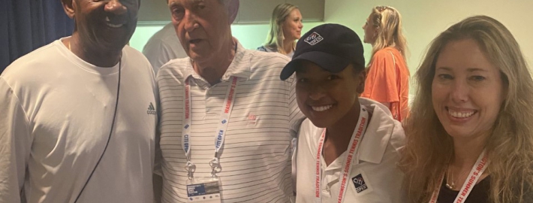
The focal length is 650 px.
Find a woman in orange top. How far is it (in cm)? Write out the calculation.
Pixel: (386, 62)
Edge pixels: (380, 6), (395, 119)
Apparent size = sqrt((395 - 380)^2 + (119 - 6)^2) = 114 px
Physical size ≈ 54.7 cm
Distance = focal length * physical size / apparent size = 650 * 54.7 / 114 = 311.9 cm
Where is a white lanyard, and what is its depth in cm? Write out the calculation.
Pixel: (218, 130)
Edge pixels: (191, 177), (230, 77)
Apparent size = sqrt((230 - 191)^2 + (177 - 77)^2) = 107 px
Physical size ≈ 31.4 cm
Distance = focal length * physical size / apparent size = 650 * 31.4 / 107 = 190.7 cm
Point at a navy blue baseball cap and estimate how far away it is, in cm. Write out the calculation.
Pixel: (327, 49)
Edge pixels: (283, 68), (362, 43)
Apparent size = sqrt((362 - 283)^2 + (68 - 43)^2) = 83 px
Physical size ≈ 22.9 cm
Distance = focal length * physical size / apparent size = 650 * 22.9 / 83 = 179.3 cm
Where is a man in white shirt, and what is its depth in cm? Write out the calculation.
Pixel: (163, 47)
Edge pixels: (152, 66), (175, 30)
Apparent size = sqrt((175 - 152)^2 + (66 - 30)^2) = 43 px
Physical size ≈ 18.2 cm
Distance = focal length * physical size / apparent size = 650 * 18.2 / 43 = 275.1 cm
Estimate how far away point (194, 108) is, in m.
1.934
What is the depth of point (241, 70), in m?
1.936
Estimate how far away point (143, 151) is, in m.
1.906
